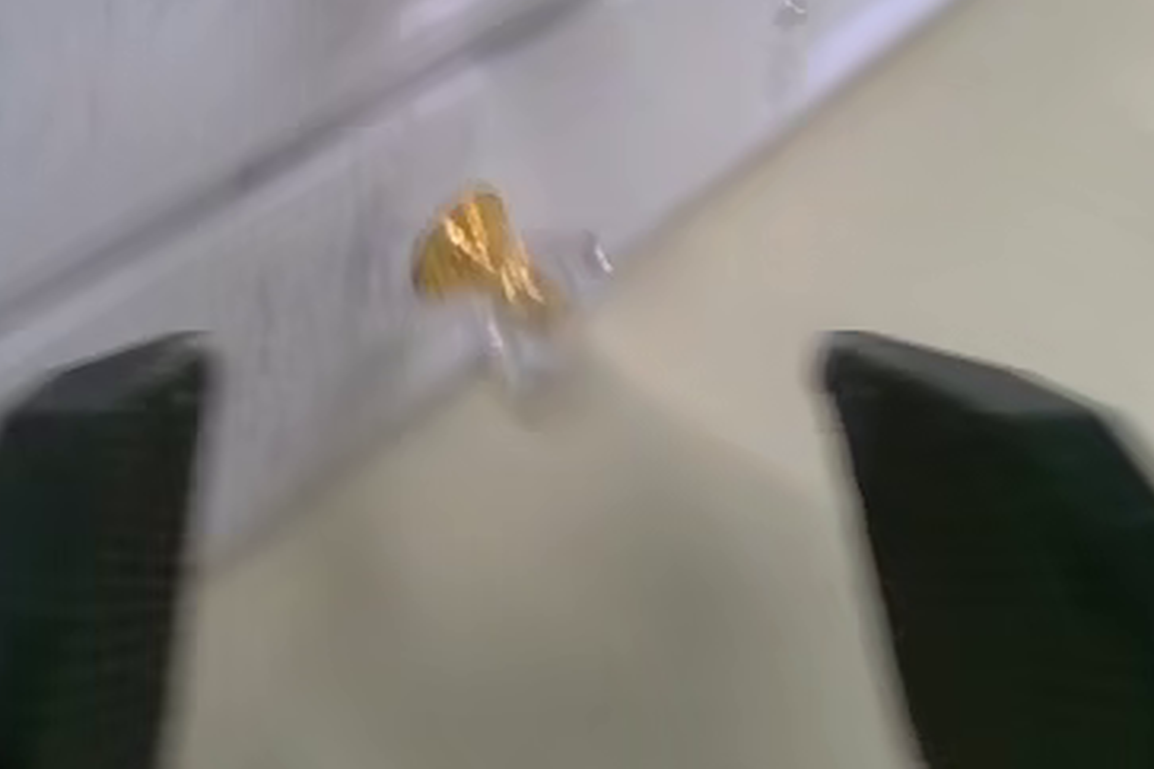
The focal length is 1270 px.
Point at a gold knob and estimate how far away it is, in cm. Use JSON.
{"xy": [468, 255], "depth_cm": 13.7}
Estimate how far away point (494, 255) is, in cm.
13.8
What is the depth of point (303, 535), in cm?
15.1
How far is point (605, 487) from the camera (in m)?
0.158
